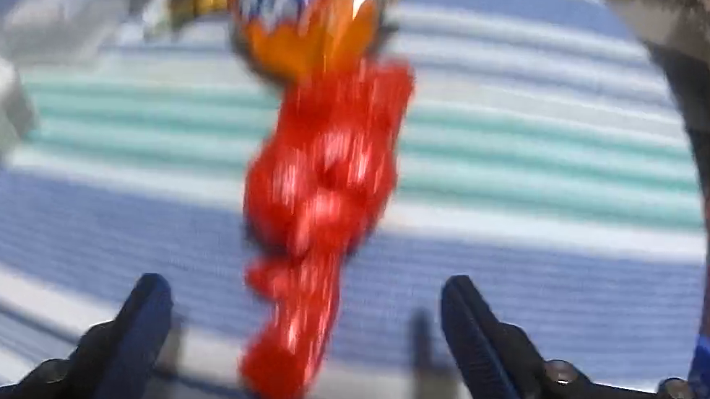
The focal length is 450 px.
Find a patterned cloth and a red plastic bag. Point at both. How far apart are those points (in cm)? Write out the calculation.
Patterned cloth: pixel (550, 171), depth ≈ 16.6 cm
Red plastic bag: pixel (321, 184), depth ≈ 14.5 cm
Gap across the image ≈ 9.8 cm
Depth gap = 16.6 - 14.5 = 2.1 cm
Straight-line distance = sqrt(gap across the image^2 + depth gap^2) = sqrt(9.8^2 + 2.1^2) = 10.0 cm
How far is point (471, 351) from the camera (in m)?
0.091
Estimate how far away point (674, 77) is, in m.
0.756
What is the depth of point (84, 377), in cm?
7.1
